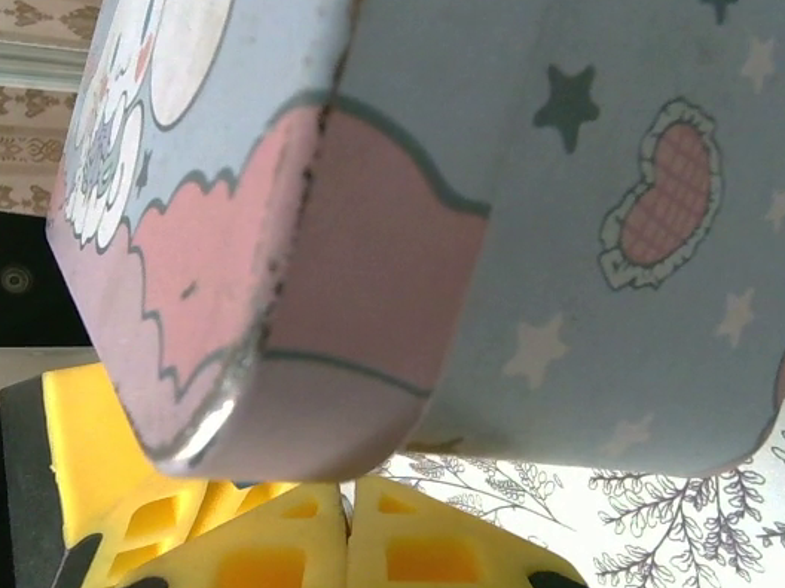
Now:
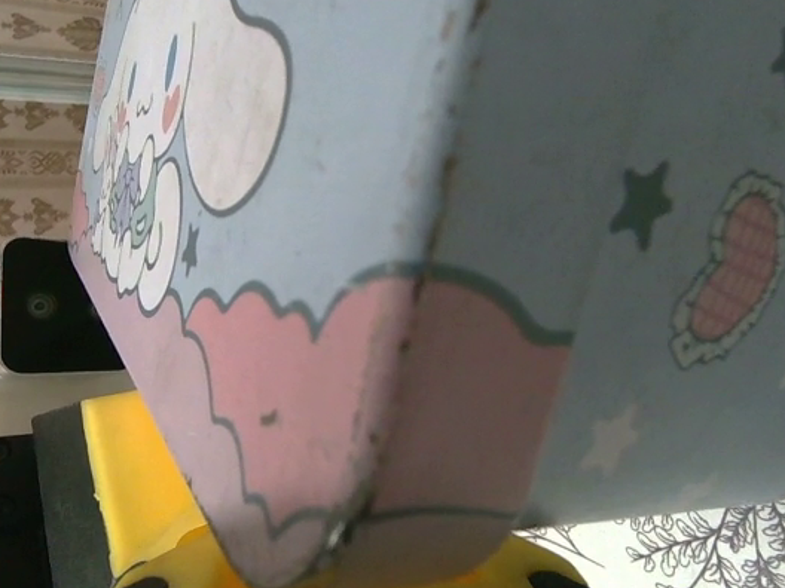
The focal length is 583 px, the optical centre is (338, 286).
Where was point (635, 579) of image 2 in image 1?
[606, 542]
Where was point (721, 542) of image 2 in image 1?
[686, 502]
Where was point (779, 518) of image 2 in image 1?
[739, 476]
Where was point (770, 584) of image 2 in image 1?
[729, 539]
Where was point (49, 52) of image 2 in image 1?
[51, 40]
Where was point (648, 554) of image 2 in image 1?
[619, 517]
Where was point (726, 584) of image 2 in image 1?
[689, 541]
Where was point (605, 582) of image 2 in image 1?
[577, 546]
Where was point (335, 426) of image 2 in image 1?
moved
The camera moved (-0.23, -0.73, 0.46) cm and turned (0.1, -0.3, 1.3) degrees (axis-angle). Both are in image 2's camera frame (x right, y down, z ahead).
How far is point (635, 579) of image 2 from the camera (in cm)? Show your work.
Match in image 1: (606, 542)
Lens distortion: small
Corrected for the turn = (606, 542) rotated by (-0.1, 0.3, -1.3) degrees = (616, 538)
Disparity in y = 538 - 579 = -41 px
Pixels from centre = 538 - 286 = 252 px
Depth = (focal length × move down - pixels from centre × move ahead) / disparity = (583 × (-0.73) - 252 × 0.46) / (-41) = (-425.59 - 115.92) / (-41) = -541.51 / (-41) = 13.2 cm
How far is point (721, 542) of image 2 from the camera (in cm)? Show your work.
Match in image 1: (686, 502)
Lens distortion: small
Corrected for the turn = (686, 502) rotated by (-0.1, 0.3, -1.3) degrees = (695, 496)
Disparity in y = 496 - 542 = -46 px
Pixels from centre = 496 - 286 = 210 px
Depth = (focal length × move down - pixels from centre × move ahead) / disparity = (583 × (-0.73) - 210 × 0.46) / (-46) = (-425.59 - 96.6) / (-46) = -522.19 / (-46) = 11.4 cm
